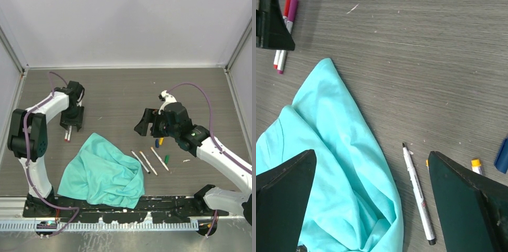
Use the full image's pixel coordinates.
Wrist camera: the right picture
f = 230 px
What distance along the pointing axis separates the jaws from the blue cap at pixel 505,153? Approximately 5.3 centimeters.
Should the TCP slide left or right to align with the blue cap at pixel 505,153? Right.
